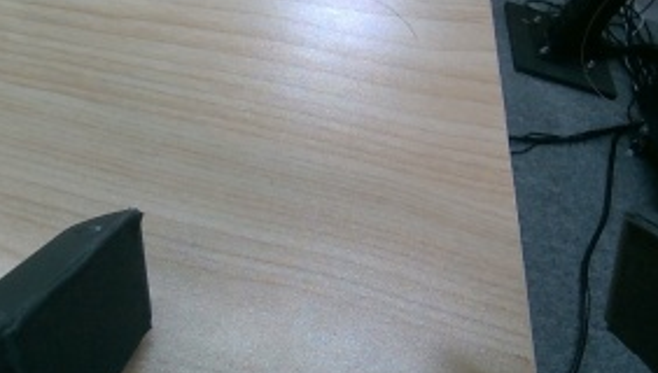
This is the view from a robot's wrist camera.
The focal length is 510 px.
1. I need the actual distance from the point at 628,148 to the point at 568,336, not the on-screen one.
56.4 cm.
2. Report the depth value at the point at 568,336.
85.5 cm.
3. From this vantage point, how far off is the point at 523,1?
145.7 cm.
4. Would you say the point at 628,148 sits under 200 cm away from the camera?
Yep.
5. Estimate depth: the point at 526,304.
12.3 cm.
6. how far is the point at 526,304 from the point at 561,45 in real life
134.8 cm.
